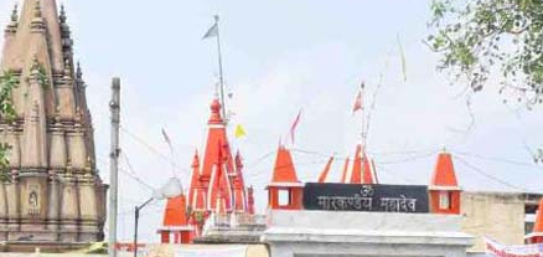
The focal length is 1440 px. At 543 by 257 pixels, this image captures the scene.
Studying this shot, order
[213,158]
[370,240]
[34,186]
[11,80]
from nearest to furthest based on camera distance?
[11,80] < [370,240] < [213,158] < [34,186]

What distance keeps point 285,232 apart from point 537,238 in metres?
5.27

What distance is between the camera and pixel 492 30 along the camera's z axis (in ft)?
40.2

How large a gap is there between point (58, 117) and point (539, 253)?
20370mm

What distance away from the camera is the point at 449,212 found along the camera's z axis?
28.6 m

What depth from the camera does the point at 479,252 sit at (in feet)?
95.0

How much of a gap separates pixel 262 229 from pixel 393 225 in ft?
12.8

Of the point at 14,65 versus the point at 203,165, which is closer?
the point at 203,165

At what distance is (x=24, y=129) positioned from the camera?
43574 mm

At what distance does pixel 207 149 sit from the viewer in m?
35.4

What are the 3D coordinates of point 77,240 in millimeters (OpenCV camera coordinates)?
(-5923, 3406, 43826)

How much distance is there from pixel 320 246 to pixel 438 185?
2838 mm

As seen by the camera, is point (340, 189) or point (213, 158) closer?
point (340, 189)

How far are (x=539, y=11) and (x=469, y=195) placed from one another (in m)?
23.5

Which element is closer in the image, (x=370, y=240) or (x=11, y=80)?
(x=11, y=80)

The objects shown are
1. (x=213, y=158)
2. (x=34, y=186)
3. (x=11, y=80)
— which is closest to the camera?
(x=11, y=80)

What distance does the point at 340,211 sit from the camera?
92.6 ft

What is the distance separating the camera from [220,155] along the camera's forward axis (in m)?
34.2

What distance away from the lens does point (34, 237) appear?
4315 centimetres

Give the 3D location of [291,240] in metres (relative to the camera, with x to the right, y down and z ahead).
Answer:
(0.39, 2.14, 27.60)

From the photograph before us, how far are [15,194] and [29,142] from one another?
1637 millimetres

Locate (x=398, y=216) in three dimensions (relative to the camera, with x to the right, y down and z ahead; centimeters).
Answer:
(250, 173, 2835)

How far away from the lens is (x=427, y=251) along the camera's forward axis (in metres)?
28.1
